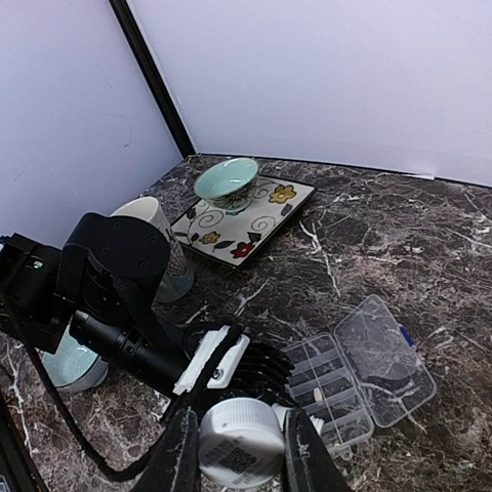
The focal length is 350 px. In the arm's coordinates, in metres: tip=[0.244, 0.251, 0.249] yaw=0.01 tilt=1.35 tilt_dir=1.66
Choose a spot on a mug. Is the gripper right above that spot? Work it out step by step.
Mug: pixel (177, 281)
Going straight down, the gripper lands at: (240, 425)
Gap right in the picture: about -0.165 m
Gap up in the picture: about 0.316 m
Picture right, in the arm's axes = (cos(yaw), sin(yaw)) = (cos(0.01), sin(0.01)) = (1.000, 0.010)
Picture up, in the arm's axes = (-sin(yaw), cos(yaw)) = (-0.010, 1.000)
Move = gap right * picture right + gap up * picture up = -0.165 * (1.000, 0.010) + 0.316 * (-0.010, 1.000) = (-0.168, 0.314) m
Target = tip + move = (0.244, 0.251) + (-0.168, 0.314) = (0.076, 0.565) m
Distance to move = sqrt((-0.168)^2 + 0.314^2) = 0.356 m
Lined up (within 0.02 m)? 0.356 >= 0.02, so no
